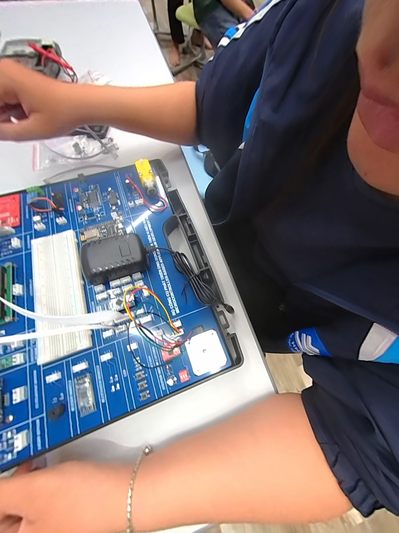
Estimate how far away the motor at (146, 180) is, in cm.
28.8
